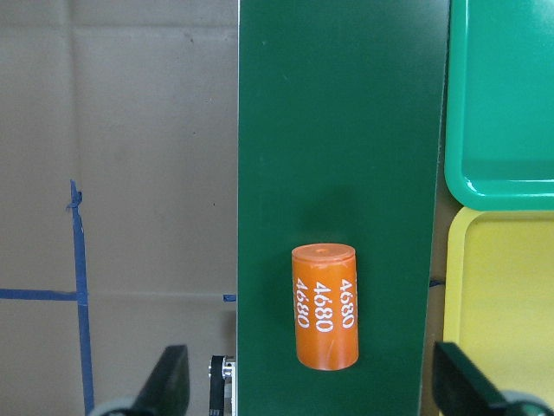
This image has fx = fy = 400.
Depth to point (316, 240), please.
30.5 cm.

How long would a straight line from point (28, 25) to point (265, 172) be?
25.9 cm.

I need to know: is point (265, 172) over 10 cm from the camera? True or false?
True.

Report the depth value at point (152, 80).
35.9 cm.

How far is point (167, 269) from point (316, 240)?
16.1 cm.

